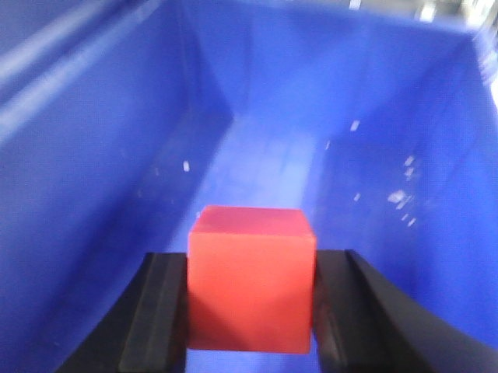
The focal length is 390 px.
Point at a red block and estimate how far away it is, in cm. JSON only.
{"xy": [251, 256], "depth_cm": 10.1}
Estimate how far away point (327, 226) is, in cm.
40.7
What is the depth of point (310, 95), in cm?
47.0
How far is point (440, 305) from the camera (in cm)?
31.7
